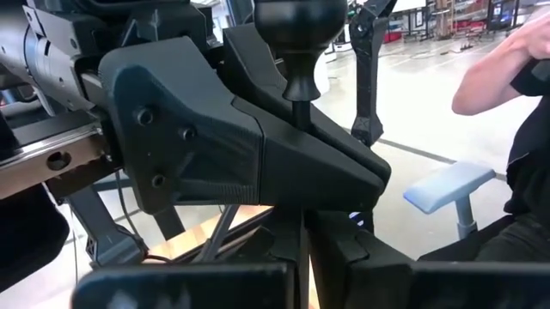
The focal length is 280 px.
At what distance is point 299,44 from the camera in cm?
7.8

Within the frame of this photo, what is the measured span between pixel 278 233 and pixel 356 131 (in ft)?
2.087

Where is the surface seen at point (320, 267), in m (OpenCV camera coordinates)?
(0.012, 0.032, 0.080)

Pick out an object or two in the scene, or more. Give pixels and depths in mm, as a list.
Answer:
- cup (300, 25): 74 mm

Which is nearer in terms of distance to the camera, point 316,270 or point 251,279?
point 251,279

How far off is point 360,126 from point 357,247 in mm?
630

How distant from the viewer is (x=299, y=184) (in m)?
0.097

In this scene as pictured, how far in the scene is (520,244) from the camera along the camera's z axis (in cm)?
60.6

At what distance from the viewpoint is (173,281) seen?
1.41 inches

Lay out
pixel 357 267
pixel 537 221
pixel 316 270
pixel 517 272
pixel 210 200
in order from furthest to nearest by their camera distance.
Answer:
pixel 537 221 > pixel 210 200 > pixel 316 270 > pixel 357 267 > pixel 517 272

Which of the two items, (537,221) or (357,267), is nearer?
(357,267)

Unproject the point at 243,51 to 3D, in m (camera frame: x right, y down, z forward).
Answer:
(-0.015, -0.047, 0.124)

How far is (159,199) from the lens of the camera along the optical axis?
0.117m

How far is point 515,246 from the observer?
609mm

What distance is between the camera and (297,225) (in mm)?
79

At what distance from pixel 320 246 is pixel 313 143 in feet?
0.114

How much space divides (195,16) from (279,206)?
90 mm

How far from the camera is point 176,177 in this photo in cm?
11.5
